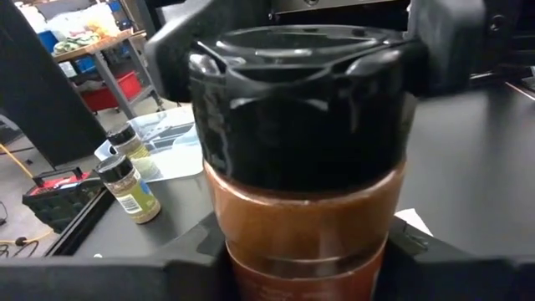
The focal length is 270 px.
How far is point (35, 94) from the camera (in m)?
2.33
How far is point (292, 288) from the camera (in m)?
0.06
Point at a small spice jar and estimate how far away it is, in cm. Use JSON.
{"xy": [115, 170], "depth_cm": 36.5}
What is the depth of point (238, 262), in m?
0.06
